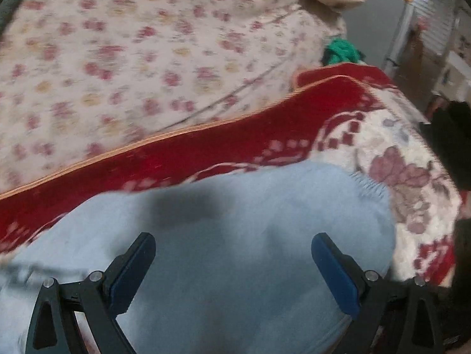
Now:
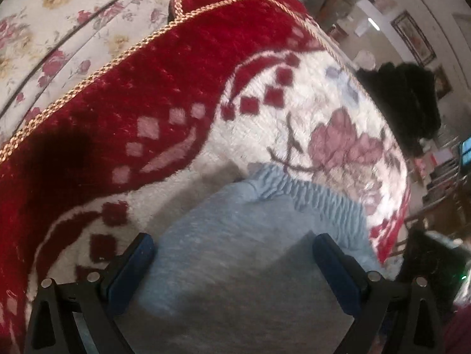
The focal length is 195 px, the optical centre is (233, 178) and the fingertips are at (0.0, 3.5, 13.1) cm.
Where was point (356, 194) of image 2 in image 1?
[406, 211]
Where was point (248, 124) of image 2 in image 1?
[331, 154]
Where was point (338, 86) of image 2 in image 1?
[392, 131]
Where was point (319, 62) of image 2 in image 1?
[378, 117]
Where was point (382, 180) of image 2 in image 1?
[430, 202]
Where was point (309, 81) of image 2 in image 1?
[370, 129]
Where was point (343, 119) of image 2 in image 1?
[393, 153]
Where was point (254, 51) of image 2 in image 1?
[337, 111]
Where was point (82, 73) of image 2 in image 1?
[244, 110]
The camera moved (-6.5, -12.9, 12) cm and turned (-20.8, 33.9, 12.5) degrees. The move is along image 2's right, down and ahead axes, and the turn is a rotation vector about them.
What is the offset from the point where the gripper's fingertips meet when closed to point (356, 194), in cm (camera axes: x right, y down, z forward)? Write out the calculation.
In image 1: (406, 211)
Lens distortion: too large to triangulate
Depth ~ 24.5 cm
Right of the camera ~ 18.1 cm
Down from the camera ~ 2.3 cm
From the fingertips = (right, down, depth) - fingertips = (18.1, 2.3, 24.5) - (0.0, 3.5, 13.1) = (18.1, -1.2, 11.4) cm
Between the fingers? no
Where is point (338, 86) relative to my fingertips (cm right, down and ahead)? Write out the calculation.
In image 1: (392, 131)
Lens distortion: too large to triangulate
Depth ~ 22.4 cm
Right of the camera ~ 14.9 cm
Down from the camera ~ -13.0 cm
From the fingertips = (right, down, depth) - fingertips = (14.9, -13.0, 22.4) - (0.0, 3.5, 13.1) = (14.9, -16.5, 9.3) cm
Between the fingers? no
